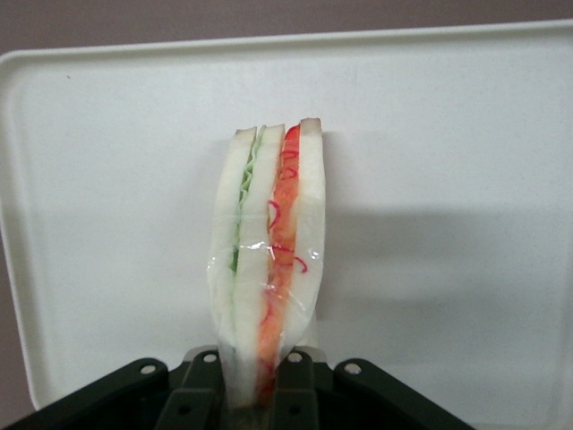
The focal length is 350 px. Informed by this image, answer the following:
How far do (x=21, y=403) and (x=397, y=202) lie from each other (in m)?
0.317

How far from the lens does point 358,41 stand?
20.0 cm

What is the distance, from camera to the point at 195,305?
23.9 centimetres

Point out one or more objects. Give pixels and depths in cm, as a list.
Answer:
- tray [466, 116]: 20.2 cm

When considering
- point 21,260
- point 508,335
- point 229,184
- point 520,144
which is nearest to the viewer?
point 229,184

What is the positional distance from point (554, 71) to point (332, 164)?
0.133m

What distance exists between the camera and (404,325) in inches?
8.95

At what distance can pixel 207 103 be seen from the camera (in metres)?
0.214

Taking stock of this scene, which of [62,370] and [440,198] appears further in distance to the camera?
[62,370]

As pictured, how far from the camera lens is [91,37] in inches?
8.42

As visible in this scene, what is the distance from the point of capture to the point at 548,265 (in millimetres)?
212

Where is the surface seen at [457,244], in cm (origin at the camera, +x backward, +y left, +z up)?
(-21.5, -10.4, -1.5)

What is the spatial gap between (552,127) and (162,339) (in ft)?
0.926

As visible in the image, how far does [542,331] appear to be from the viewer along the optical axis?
22.0 cm

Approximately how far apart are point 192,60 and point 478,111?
0.172 meters

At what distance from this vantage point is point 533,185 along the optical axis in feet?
0.673

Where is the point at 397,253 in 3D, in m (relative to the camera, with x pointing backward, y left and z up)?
(-0.219, -0.069, -0.021)

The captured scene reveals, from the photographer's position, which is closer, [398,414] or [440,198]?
[398,414]
